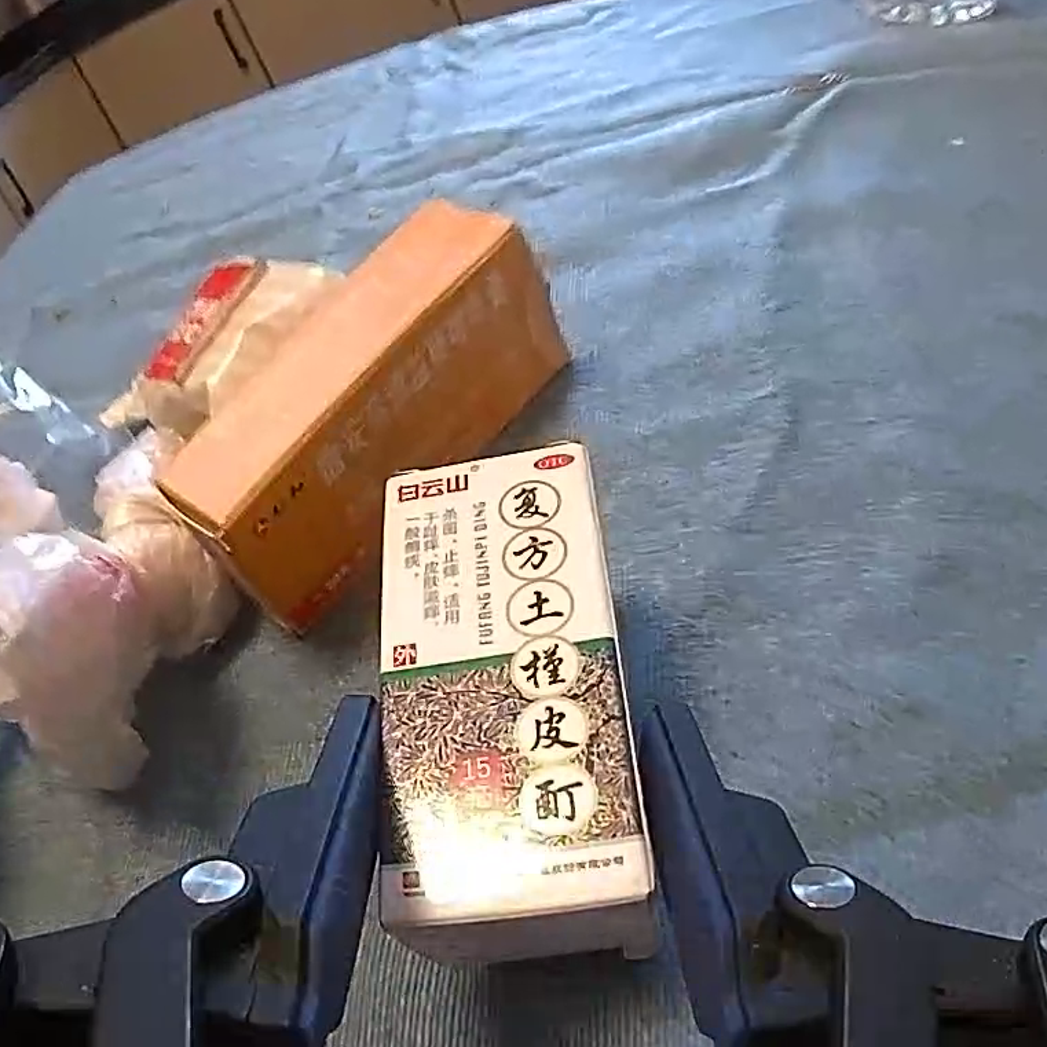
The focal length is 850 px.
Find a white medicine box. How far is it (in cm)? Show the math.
Pixel: (501, 652)
Edge pixels: (382, 703), (625, 698)
Size in the image = √((625 − 382)² + (703 − 698)²) = 243 px
Real size ≈ 3.4 cm
Distance from the camera = focal length × real size / size in the image = 850 × 3.4 / 243 = 11.9 cm
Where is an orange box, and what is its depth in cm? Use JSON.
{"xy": [373, 406], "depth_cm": 17.8}
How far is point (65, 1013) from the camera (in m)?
0.063
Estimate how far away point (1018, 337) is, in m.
0.182
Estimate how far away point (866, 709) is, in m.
0.138
